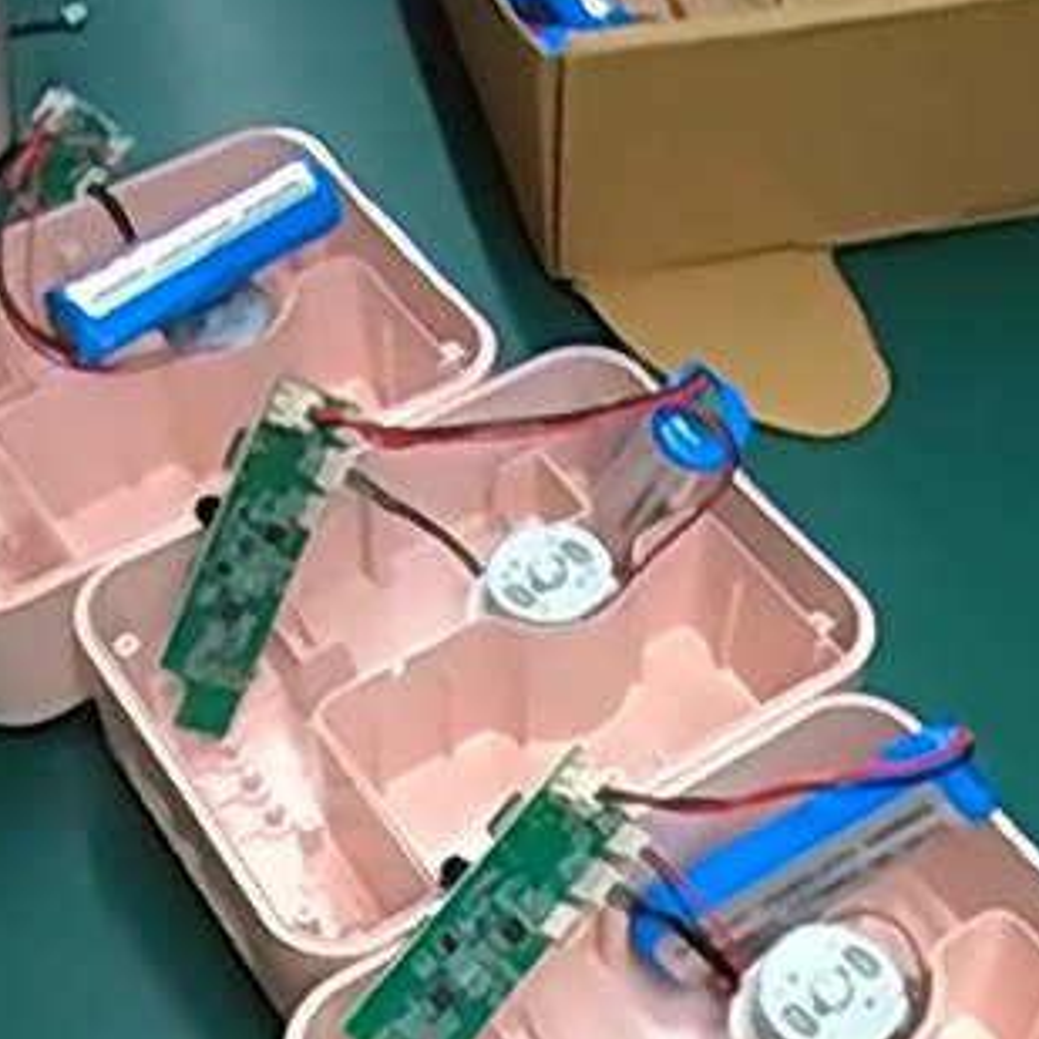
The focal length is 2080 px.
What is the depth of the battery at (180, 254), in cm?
44.2
